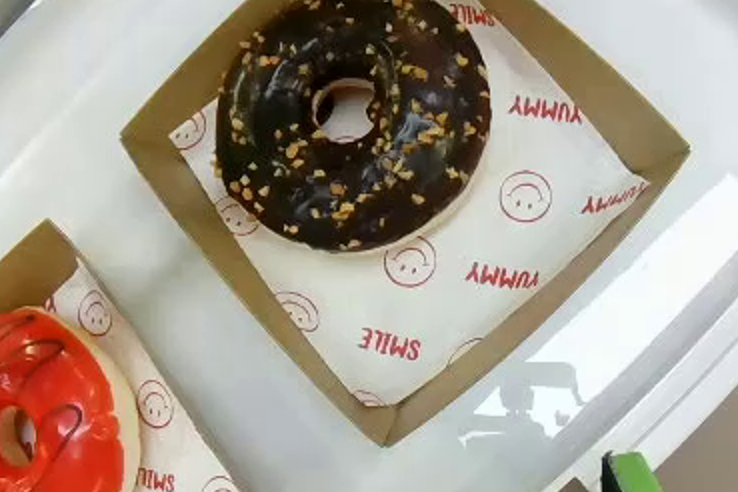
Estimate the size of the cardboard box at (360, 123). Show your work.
Actual span ≈ 15.0 cm
Edges: (242, 5), (549, 312)
Span in the image = √((549 - 242)² + (312 - 5)²) = 434 px
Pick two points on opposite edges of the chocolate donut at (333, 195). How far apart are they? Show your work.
Actual span ≈ 9.2 cm
Edges: (218, 107), (489, 126)
Span in the image = √((489 - 218)² + (126 - 107)²) = 272 px
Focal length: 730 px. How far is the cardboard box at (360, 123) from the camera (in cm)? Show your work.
Distance from the camera = focal length × actual span / span in the image = 730 × 15.0 / 434 = 25.2 cm
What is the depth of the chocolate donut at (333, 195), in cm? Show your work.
Distance from the camera = focal length × actual span / span in the image = 730 × 9.2 / 272 = 24.7 cm
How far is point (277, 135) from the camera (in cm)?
23.5
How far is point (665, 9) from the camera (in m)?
0.236
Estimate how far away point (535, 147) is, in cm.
24.1
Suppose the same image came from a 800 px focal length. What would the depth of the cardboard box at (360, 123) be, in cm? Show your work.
Distance from the camera = focal length × actual span / span in the image = 800 × 15.0 / 434 = 27.6 cm
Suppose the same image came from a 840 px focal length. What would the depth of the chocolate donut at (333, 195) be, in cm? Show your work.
Distance from the camera = focal length × actual span / span in the image = 840 × 9.2 / 272 = 28.4 cm
